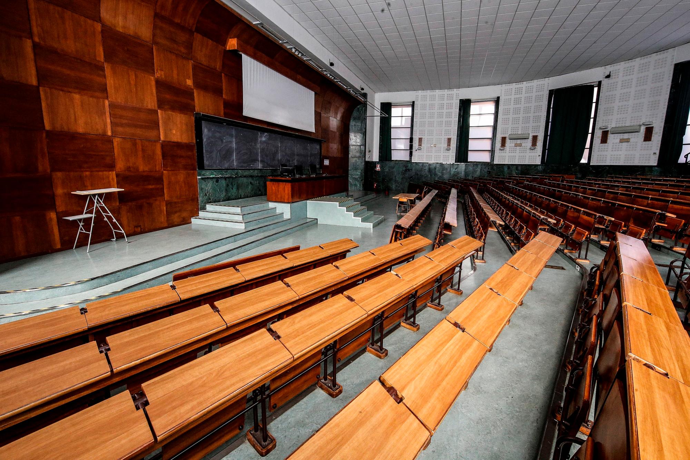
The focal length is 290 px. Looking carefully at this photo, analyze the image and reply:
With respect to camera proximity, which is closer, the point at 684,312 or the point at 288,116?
the point at 684,312

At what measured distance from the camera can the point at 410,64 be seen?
33.8 ft

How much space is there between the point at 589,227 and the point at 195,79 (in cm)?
708

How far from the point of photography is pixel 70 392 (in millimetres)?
1125

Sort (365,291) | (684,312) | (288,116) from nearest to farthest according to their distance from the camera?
1. (365,291)
2. (684,312)
3. (288,116)

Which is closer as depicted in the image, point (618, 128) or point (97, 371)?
point (97, 371)

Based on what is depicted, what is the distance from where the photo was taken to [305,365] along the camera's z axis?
1792 mm

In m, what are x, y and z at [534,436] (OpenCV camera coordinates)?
(0.97, 1.06, 1.50)

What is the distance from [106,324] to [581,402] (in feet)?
7.84

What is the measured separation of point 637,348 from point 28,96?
19.9ft

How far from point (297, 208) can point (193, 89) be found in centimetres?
317

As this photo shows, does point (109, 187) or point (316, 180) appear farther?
point (316, 180)

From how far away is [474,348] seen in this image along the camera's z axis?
1494 mm

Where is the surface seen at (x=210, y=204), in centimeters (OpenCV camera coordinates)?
(-284, -55, 620)

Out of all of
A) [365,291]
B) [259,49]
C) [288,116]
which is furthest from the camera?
[288,116]

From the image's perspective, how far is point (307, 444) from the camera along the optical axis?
947 millimetres

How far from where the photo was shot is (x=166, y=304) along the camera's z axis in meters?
1.82

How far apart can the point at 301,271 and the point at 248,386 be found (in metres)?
1.89

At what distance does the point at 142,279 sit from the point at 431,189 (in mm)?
9508

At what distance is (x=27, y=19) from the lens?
141 inches

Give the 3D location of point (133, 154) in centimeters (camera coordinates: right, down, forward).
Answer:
(-353, -125, 488)

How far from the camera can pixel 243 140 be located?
6957 millimetres

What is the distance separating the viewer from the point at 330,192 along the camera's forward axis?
354 inches
